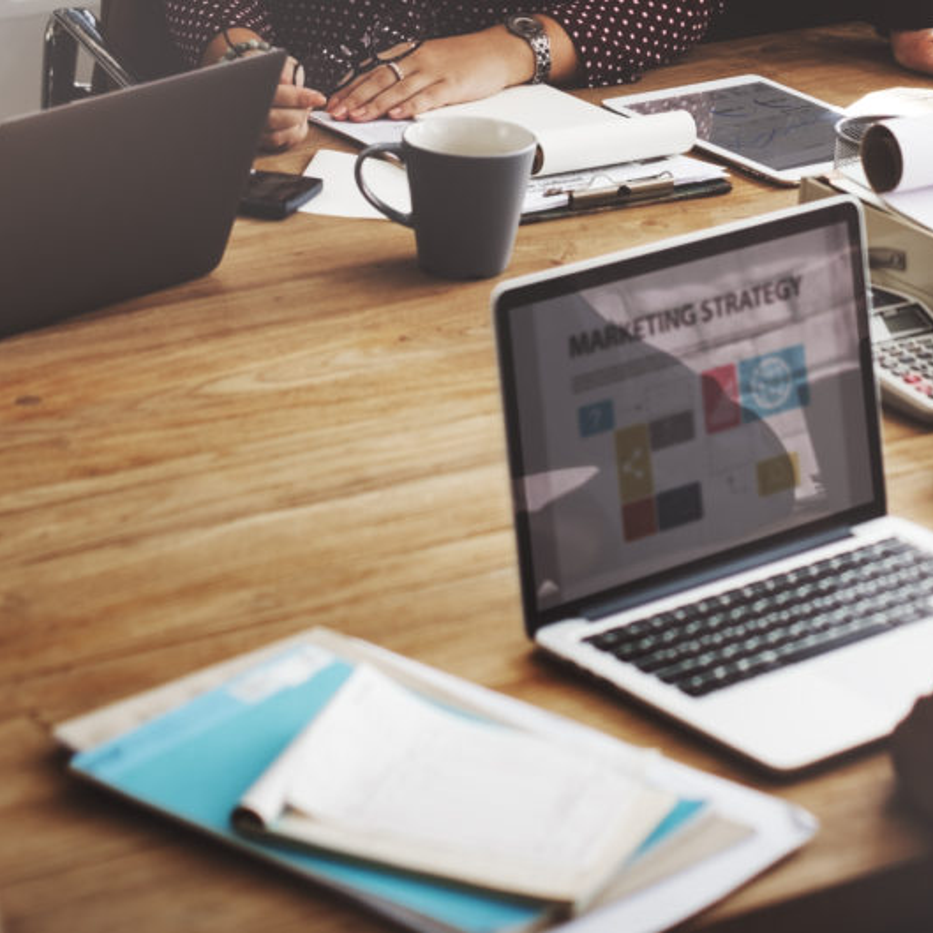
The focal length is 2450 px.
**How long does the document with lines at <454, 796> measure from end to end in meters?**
0.2 m

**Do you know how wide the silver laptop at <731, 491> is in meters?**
0.3 m

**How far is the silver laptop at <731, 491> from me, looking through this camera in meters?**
1.4 m

